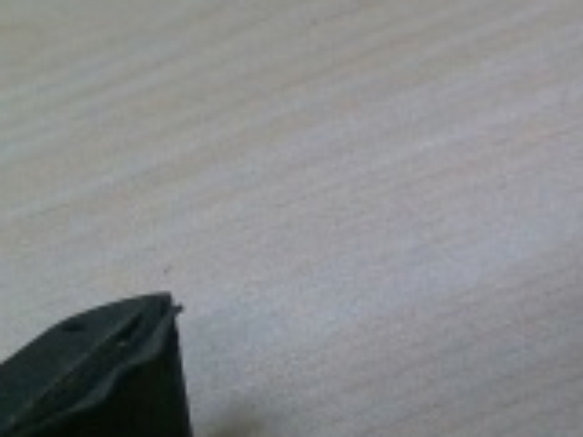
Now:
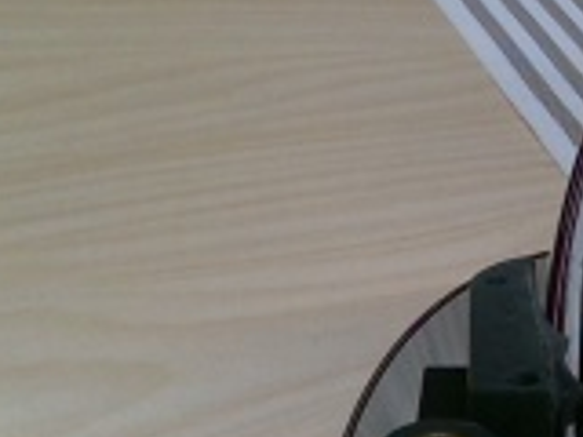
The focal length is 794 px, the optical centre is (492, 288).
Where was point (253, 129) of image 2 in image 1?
out of view
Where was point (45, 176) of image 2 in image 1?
out of view
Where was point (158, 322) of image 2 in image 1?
out of view
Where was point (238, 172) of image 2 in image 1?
out of view
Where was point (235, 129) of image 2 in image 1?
out of view
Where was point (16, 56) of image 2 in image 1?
out of view
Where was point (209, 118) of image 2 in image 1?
out of view
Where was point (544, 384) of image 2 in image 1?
on the gripper
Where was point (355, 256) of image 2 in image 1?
out of view
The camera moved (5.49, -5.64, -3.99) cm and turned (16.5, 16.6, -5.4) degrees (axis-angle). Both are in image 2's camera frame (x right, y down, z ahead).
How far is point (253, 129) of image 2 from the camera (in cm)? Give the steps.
Same point in image 1: out of view, so can't triangulate
Depth by eye: about 27.4 cm
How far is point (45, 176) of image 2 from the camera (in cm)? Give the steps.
Same point in image 1: out of view, so can't triangulate
Depth by eye: about 23.3 cm
